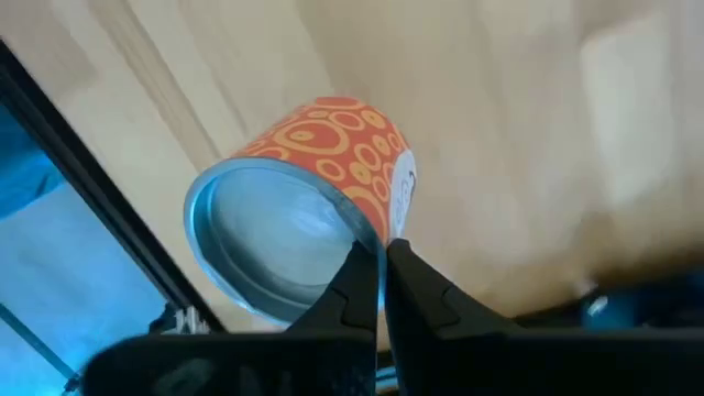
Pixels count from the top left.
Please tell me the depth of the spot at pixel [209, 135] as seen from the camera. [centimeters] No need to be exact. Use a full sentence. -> Along the camera's viewing axis, the spot at pixel [209, 135] is 25cm out.
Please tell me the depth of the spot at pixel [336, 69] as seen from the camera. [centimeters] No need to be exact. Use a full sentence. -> Along the camera's viewing axis, the spot at pixel [336, 69] is 22cm out.
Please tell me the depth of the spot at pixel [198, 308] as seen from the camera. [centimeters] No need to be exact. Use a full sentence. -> Along the camera's viewing axis, the spot at pixel [198, 308] is 32cm out.
